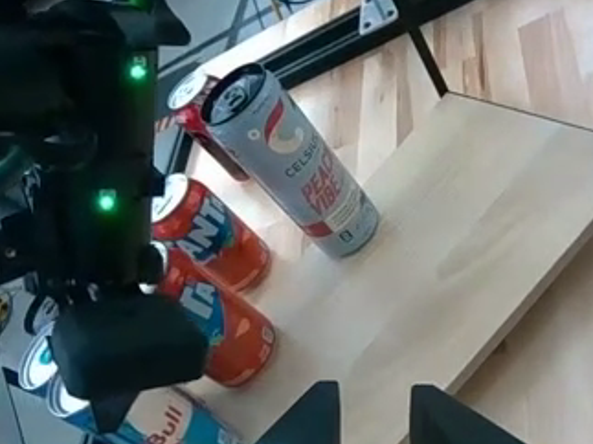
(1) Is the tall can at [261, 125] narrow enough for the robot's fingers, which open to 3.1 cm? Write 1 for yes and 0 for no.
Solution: 0
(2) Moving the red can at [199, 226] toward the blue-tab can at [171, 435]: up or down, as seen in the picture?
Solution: down
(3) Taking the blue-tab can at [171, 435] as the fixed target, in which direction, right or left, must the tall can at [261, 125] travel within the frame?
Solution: left
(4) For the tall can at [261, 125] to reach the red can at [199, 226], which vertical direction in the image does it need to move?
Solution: down
